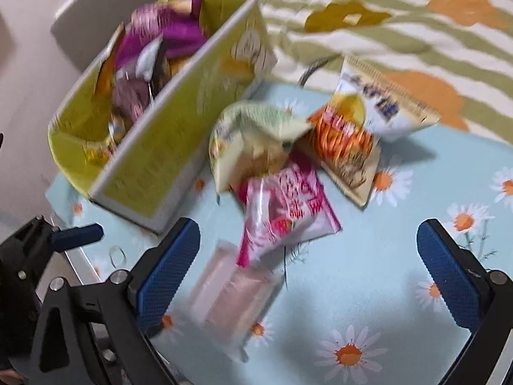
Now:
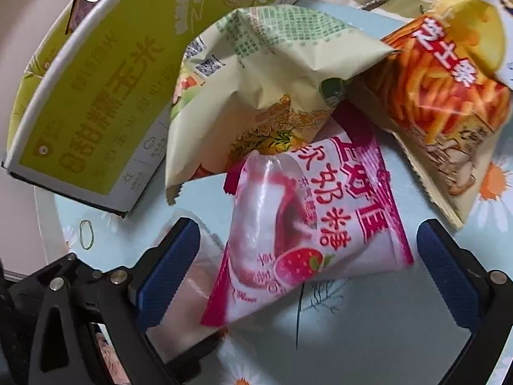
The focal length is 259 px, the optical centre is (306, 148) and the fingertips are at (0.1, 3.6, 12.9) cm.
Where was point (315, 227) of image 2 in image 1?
[286, 209]
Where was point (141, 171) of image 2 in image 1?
[172, 201]
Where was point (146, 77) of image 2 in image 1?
[180, 141]
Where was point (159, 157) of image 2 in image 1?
[182, 191]
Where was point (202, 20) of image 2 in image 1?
[209, 105]
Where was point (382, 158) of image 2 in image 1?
[317, 175]
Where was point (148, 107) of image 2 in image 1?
[180, 159]
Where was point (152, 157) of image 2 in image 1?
[178, 191]
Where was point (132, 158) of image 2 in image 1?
[169, 191]
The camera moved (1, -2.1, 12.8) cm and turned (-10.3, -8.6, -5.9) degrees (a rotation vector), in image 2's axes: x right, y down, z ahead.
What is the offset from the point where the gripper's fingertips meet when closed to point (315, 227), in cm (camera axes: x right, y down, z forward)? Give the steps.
Same point in image 1: (286, 209)
Lens distortion: small
Without the rotation = (286, 209) rotated by (10.3, 8.6, 5.9) degrees = (321, 161)
Parallax in y = 161 - 227 = -66 px
Pixels from centre = 161 - 148 = 13 px
Depth = (focal length * move down - pixels from centre * move ahead) / parallax = (259 * (-2.1) - 13 * 12.8) / (-66) = (-543.9 - 166.4) / (-66) = -710.3 / (-66) = 10.8 cm
Right of the camera = (x - centre x) * depth / focal length = (315 - 306) * 10.8 / 259 = 0.4 cm
Down from the camera = (y - centre y) * depth / focal length = (227 - 148) * 10.8 / 259 = 3.3 cm
From the fingertips = (right, down, depth) - fingertips = (0.4, 3.3, 10.8) - (0.1, 3.6, 12.9) = (0.3, -0.3, -2.1) cm
Between the fingers? yes
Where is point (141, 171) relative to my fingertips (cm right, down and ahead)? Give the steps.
Same point in image 1: (172, 201)
Lens distortion: large, but it mostly cancels out here
Without the rotation = (172, 201) rotated by (10.3, 8.6, 5.9) degrees = (218, 141)
Parallax in x = 218 - 141 = 77 px
Pixels from centre = 218 - 306 = -88 px
Depth = (focal length * move right - pixels from centre * move ahead) / parallax = (259 * 1 - (-88) * 12.8) / 77 = (259 - (-1126.4)) / 77 = 1385.4 / 77 = 18.0 cm
Right of the camera ≈ -13.4 cm
Down from the camera ≈ 1.9 cm
From the fingertips = (right, down, depth) - fingertips = (-13.4, 1.9, 18.0) - (0.1, 3.6, 12.9) = (-13.5, -1.7, 5.1) cm
Between the fingers? no
